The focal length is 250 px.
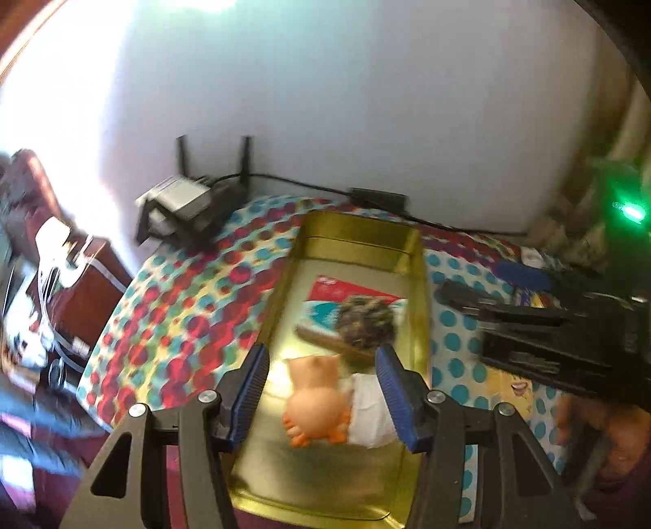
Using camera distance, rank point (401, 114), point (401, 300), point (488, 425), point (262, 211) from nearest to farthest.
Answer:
point (488, 425) → point (401, 300) → point (401, 114) → point (262, 211)

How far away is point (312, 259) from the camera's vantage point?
0.331 meters

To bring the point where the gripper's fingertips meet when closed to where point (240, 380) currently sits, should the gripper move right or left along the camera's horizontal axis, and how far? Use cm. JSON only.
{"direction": "left", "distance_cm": 3.0}

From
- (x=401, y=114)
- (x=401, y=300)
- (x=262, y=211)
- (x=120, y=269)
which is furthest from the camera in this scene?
(x=120, y=269)

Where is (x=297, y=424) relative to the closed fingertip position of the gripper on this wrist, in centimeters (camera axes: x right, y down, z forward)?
(-1.8, 7.8, 4.1)

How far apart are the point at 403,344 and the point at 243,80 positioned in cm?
43.4

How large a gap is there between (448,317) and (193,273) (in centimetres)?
34.3

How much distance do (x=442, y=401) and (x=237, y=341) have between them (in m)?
0.232

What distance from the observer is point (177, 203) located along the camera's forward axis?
0.311m

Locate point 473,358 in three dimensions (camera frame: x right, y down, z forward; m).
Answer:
(0.179, 0.092, 0.245)

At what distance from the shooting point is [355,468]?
0.178 meters

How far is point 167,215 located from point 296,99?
249 mm

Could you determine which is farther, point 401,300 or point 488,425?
point 401,300

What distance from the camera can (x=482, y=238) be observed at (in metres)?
0.378

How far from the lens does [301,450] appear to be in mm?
190

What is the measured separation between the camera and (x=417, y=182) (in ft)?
1.217

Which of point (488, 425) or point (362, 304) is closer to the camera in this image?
point (488, 425)

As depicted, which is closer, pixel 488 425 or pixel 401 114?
pixel 488 425

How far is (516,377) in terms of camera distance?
19.6 cm

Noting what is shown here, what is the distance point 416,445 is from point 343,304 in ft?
0.515

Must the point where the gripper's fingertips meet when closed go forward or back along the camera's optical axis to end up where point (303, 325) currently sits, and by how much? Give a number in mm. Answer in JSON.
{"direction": "forward", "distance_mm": 116}

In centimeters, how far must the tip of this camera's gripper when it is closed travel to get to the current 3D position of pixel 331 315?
12.3

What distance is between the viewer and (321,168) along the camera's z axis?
0.391m

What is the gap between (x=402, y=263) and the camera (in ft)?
1.082

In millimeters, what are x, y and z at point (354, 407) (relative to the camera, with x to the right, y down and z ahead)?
(27, 101, 179)

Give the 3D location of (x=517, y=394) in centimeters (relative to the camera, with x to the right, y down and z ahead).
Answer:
(21.0, 12.2, 18.5)

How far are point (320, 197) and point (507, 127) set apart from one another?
347mm
